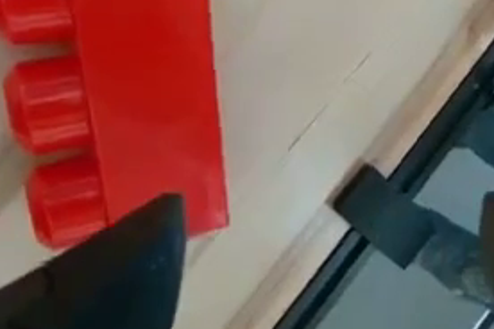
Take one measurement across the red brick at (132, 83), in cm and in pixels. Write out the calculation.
Actual size ≈ 5.7 cm
Edges: (6, 96), (215, 76)
Size in pixels = sqrt((215 - 6)^2 + (96 - 76)^2) = 210 px
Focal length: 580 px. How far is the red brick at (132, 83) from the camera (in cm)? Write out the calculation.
Depth = focal length * actual size / size in pixels = 580 * 5.7 / 210 = 15.7 cm
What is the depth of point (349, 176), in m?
0.251
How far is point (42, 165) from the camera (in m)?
0.170
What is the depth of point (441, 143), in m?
0.272
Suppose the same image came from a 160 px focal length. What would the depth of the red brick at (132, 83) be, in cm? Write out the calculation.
Depth = focal length * actual size / size in pixels = 160 * 5.7 / 210 = 4.3 cm
